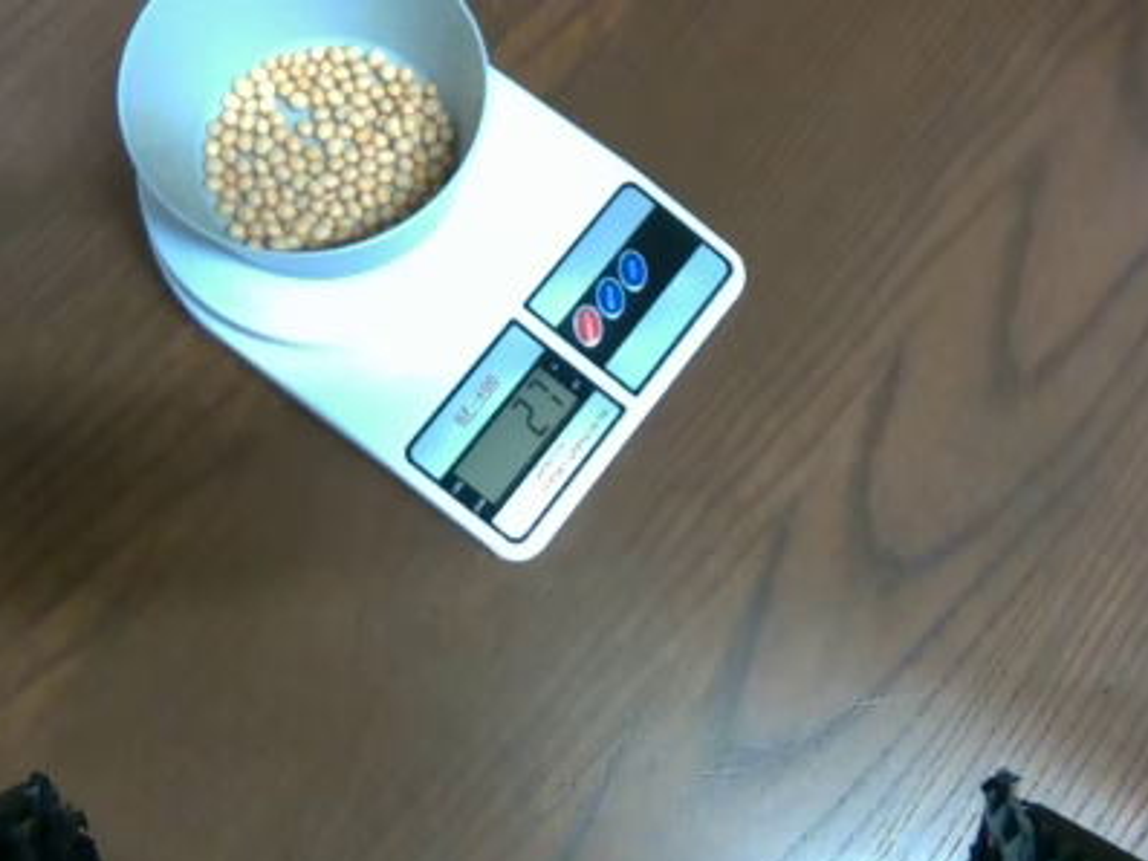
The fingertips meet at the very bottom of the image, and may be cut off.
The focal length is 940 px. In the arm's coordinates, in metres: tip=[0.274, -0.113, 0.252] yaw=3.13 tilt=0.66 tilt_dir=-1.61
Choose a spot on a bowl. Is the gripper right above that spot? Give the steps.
Bowl: at (203, 62)
Spot straight below the gripper: (517, 753)
Error right in the picture ≈ -0.115 m
Error up in the picture ≈ 0.239 m
Picture right, in the arm's axes = (cos(yaw), sin(yaw)) = (cos(3.13), sin(3.13)) = (-1.000, 0.012)
Picture up, in the arm's axes = (-sin(yaw), cos(yaw)) = (-0.012, -1.000)
Move = error right × picture right + error up × picture up = -0.115 × (-1.000, 0.012) + 0.239 × (-0.012, -1.000) = (0.112, -0.240) m
Target = tip + move = (0.274, -0.113) + (0.112, -0.240) = (0.386, -0.353) m
Length of the move = √(0.112² + (-0.240)²) = 0.265 m
Lined up (within 0.02 m)? 0.265 ≥ 0.02, so no
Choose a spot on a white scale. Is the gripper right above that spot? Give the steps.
White scale: at (487, 356)
Spot straight below the gripper: (517, 753)
Error right in the picture ≈ -0.014 m
Error up in the picture ≈ 0.146 m
Picture right, in the arm's axes = (cos(yaw), sin(yaw)) = (cos(3.13), sin(3.13)) = (-1.000, 0.012)
Picture up, in the arm's axes = (-sin(yaw), cos(yaw)) = (-0.012, -1.000)
Move = error right × picture right + error up × picture up = -0.014 × (-1.000, 0.012) + 0.146 × (-0.012, -1.000) = (0.012, -0.146) m
Target = tip + move = (0.274, -0.113) + (0.012, -0.146) = (0.286, -0.259) m
Length of the move = √(0.012² + (-0.146)²) = 0.146 m
Lined up (within 0.02 m)? 0.146 ≥ 0.02, so no
